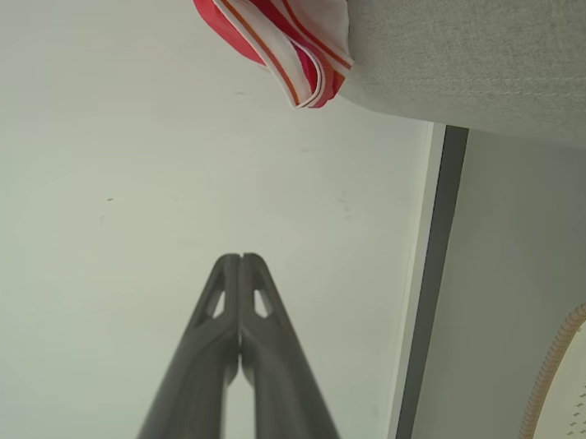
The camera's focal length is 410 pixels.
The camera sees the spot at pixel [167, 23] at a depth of 552 millimeters.
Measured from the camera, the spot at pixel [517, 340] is 615 millimeters away.
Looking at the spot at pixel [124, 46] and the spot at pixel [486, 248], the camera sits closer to the spot at pixel [124, 46].
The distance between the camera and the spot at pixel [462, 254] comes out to 730 millimeters.
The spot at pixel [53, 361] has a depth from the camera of 680 millimeters.
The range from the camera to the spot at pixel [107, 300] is 667 millimeters.
